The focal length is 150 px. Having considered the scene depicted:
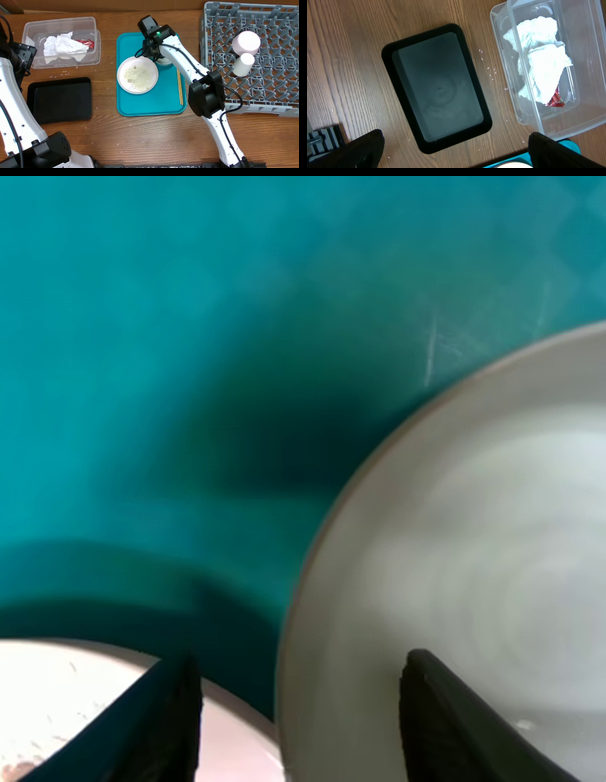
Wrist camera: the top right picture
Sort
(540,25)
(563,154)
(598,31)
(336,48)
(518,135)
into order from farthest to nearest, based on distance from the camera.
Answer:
1. (518,135)
2. (540,25)
3. (336,48)
4. (598,31)
5. (563,154)

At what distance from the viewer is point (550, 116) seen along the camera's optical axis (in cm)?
42.8

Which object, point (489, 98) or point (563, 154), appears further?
point (489, 98)

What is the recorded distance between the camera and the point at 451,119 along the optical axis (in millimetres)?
399

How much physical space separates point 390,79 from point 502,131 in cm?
32.7

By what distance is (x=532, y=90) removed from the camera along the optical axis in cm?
31.3

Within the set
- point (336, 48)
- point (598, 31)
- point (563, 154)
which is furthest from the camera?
point (336, 48)

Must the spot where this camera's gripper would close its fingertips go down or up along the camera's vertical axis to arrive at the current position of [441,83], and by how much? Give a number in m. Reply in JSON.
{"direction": "up", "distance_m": 0.037}

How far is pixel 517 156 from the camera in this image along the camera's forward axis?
0.427 m

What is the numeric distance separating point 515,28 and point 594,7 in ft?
0.634

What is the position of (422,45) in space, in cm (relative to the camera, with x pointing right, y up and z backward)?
(-8.4, 9.7, -37.1)

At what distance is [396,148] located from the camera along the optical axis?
391 mm

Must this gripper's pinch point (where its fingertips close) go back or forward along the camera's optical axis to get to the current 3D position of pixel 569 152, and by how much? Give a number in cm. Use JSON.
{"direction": "back", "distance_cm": 2.8}

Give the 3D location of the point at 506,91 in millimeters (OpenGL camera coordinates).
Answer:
(135, -19, -409)

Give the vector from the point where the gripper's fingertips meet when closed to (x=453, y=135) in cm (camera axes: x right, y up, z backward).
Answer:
(-0.7, -10.1, -30.8)

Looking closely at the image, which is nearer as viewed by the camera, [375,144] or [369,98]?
[375,144]

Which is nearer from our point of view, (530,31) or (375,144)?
(375,144)

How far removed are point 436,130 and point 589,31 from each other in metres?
0.434

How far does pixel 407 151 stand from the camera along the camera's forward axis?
0.395 metres

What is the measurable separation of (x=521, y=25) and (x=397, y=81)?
340mm

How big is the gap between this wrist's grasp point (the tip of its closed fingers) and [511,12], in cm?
28.1

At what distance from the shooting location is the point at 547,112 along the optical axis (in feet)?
1.397

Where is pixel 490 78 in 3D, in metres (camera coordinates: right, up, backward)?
(0.089, 0.014, -0.401)

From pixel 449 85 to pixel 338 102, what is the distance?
0.274 metres

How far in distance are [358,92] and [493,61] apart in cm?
34.6

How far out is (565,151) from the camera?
0.221 feet

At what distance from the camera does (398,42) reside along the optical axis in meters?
0.358
